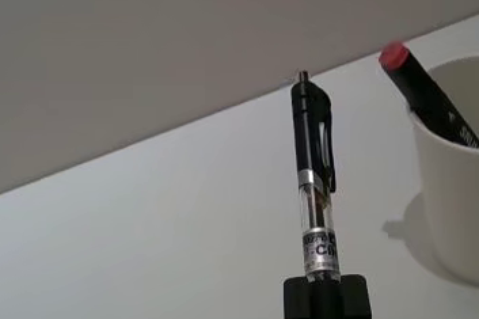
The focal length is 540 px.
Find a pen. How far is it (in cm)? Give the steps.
Location: (429, 102)
Edges: (416, 113), (442, 91)
Apparent size = √((442 - 416)² + (113 - 91)²) = 34 px
Physical size ≈ 1.6 cm
Depth = focal length × physical size / apparent size = 540 × 1.6 / 34 = 25.4 cm
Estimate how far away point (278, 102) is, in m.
0.478
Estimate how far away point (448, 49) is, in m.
0.517
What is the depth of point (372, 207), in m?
0.366
